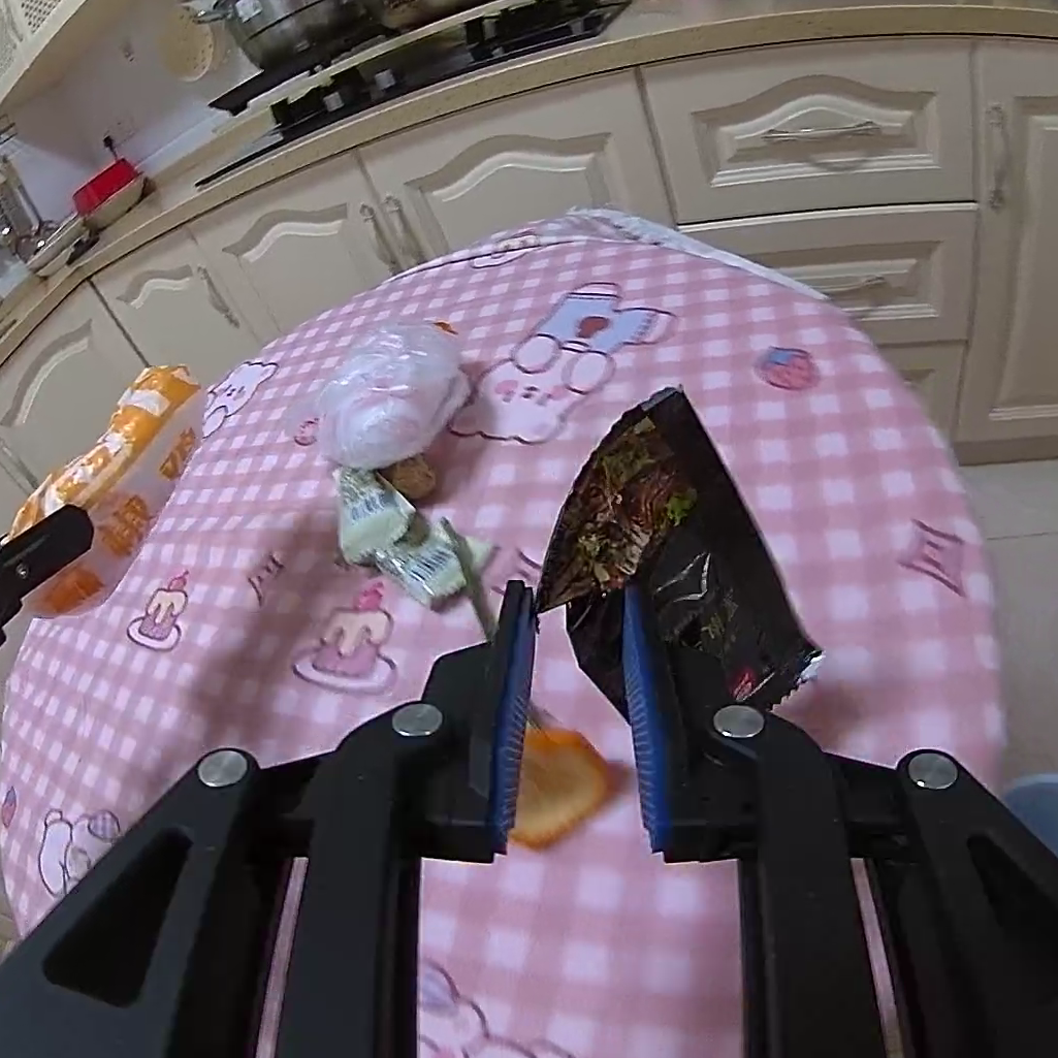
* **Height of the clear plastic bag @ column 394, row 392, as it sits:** 49 mm
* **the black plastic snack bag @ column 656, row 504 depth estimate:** 139 mm
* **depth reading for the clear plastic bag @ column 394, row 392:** 280 mm
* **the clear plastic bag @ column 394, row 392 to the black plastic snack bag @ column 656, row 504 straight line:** 177 mm
